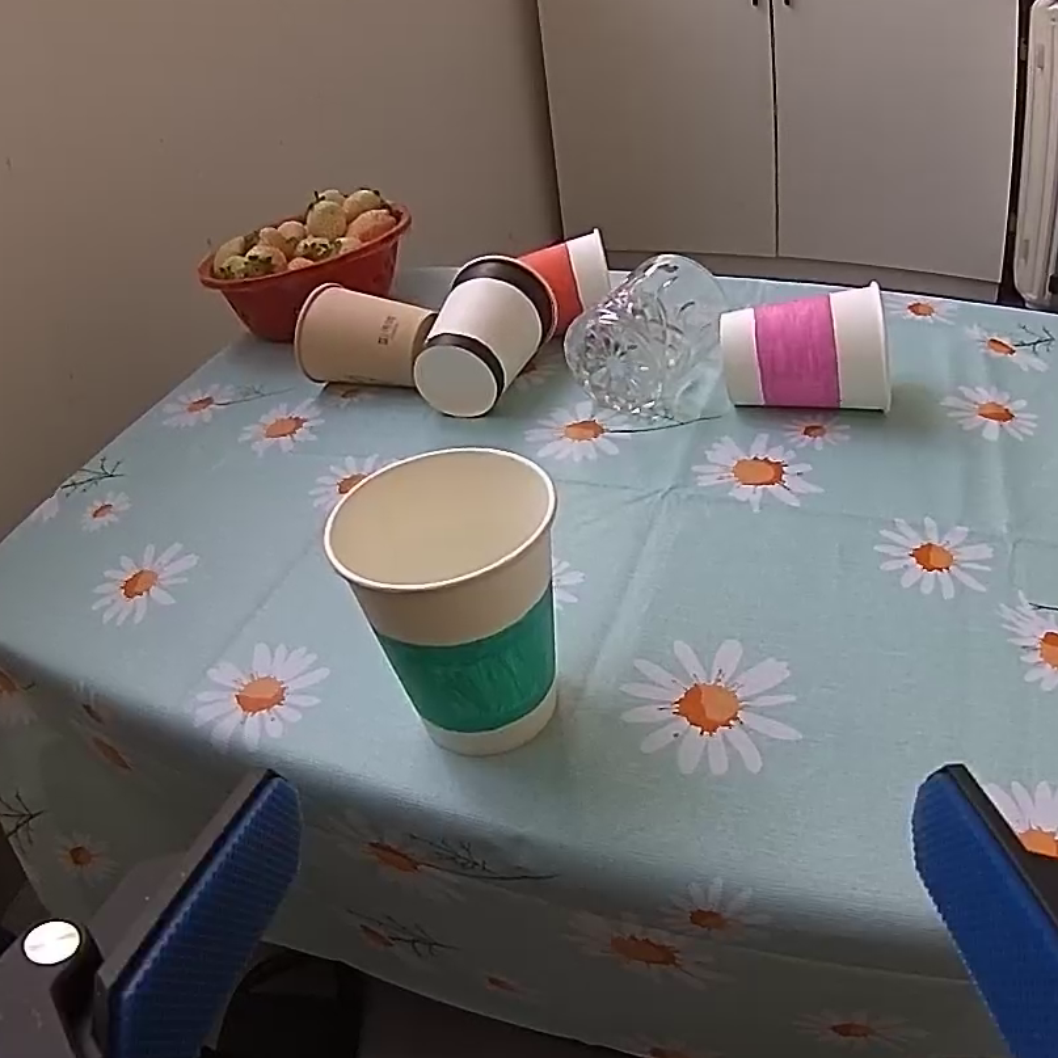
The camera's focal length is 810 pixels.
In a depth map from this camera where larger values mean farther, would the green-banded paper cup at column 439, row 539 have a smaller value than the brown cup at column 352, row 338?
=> yes
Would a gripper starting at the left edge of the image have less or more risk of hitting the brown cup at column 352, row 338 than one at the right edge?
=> more
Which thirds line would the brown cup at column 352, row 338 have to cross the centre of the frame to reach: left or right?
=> right
